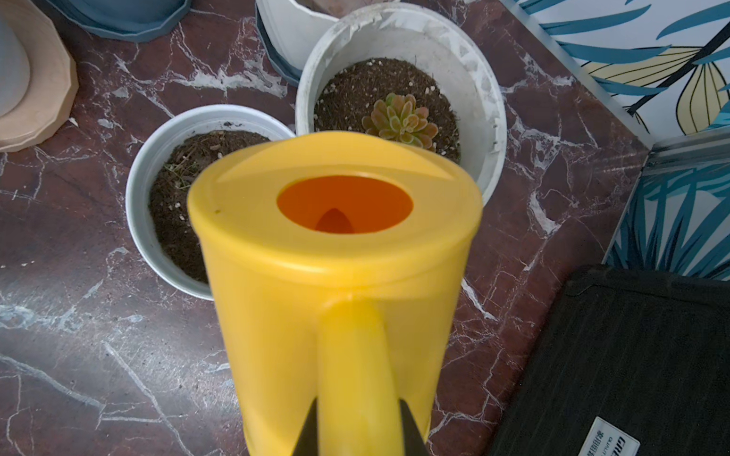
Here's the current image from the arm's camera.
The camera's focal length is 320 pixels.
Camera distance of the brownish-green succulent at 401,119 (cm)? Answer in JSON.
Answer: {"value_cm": 26.3}
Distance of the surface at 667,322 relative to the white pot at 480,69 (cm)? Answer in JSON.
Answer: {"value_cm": 30.0}
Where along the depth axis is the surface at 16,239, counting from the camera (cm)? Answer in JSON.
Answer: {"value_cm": 28.3}
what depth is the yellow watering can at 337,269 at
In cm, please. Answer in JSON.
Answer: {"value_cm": 7.0}
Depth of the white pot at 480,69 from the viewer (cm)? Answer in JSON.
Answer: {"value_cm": 25.7}
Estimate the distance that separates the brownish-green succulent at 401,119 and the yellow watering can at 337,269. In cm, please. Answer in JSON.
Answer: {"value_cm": 21.6}
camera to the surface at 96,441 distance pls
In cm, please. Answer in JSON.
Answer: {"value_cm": 29.8}
